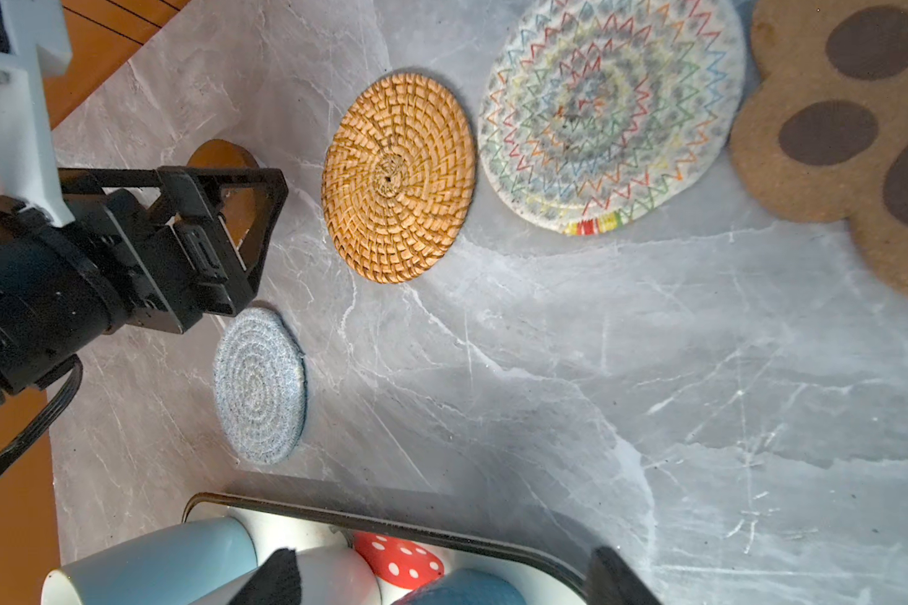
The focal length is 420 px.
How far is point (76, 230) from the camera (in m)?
0.18
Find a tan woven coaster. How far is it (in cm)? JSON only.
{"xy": [399, 169], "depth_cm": 23.3}
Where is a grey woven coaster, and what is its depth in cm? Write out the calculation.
Location: (259, 373)
Edges: (259, 307), (259, 462)
Size in the image = 462 - 307 = 155 px
True size ≈ 10.8 cm
Distance = focal length * true size / size in the image = 420 * 10.8 / 155 = 29.3 cm
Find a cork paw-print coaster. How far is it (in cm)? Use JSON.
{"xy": [894, 128], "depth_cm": 13.1}
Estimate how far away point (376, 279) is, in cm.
24.3
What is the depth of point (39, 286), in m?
0.17
